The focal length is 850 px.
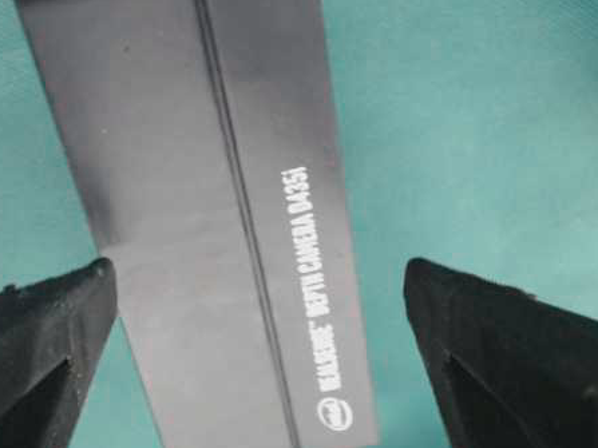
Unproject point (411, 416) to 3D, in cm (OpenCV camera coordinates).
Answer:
(4.4, 7.5, 33.5)

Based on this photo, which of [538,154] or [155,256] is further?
[538,154]

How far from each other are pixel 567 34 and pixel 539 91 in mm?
19

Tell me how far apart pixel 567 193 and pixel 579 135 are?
2.2cm

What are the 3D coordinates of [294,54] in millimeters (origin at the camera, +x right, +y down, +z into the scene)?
(-1, -31, 156)

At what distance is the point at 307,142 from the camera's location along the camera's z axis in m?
0.165

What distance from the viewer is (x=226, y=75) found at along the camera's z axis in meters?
0.155

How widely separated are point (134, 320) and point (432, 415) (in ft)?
0.619

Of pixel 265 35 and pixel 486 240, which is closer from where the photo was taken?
pixel 265 35

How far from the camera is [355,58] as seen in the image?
0.828 ft

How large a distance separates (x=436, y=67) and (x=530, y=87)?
0.108 feet

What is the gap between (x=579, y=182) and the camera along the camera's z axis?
11.62 inches

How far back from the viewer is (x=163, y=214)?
167 millimetres

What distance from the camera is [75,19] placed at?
146mm

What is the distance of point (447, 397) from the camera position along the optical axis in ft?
0.461

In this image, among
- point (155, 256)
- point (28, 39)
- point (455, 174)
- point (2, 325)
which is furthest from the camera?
point (455, 174)

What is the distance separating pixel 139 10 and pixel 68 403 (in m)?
0.069

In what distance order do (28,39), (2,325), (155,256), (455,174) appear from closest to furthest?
(2,325) → (28,39) → (155,256) → (455,174)

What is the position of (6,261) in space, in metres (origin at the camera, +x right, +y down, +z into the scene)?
(-0.092, 0.012, 0.264)

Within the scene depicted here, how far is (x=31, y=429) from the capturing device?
5.21 inches

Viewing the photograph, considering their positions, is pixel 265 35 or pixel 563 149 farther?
pixel 563 149

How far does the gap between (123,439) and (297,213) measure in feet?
0.571

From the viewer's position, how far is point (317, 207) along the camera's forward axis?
0.173 metres
